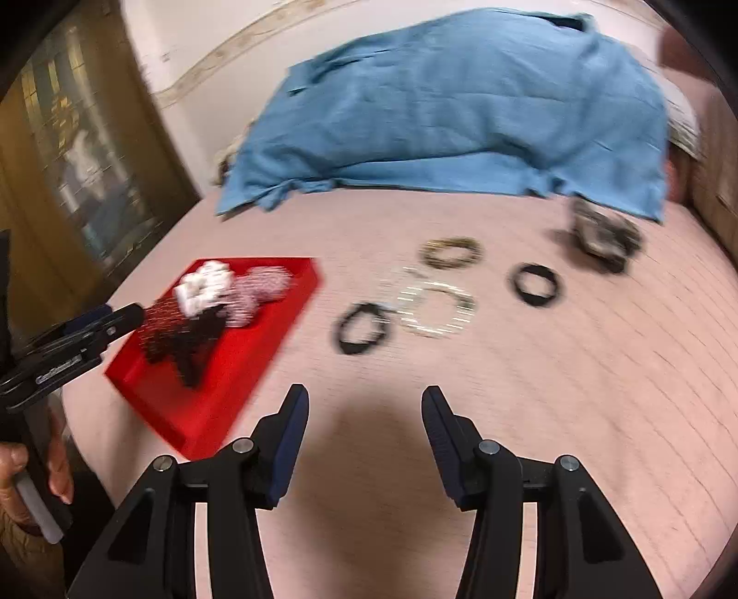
The camera is separated from point (166, 346) by 28.5 centimeters.
The distance between the lens and point (318, 322) is 28.1 centimeters.
Point (541, 486) is at a depth of 6.0 centimeters.
Point (241, 146) lies at roughly 60.0 centimeters from the camera.
Checking point (402, 182) against point (421, 452), the farther from the camera turns out to be point (402, 182).
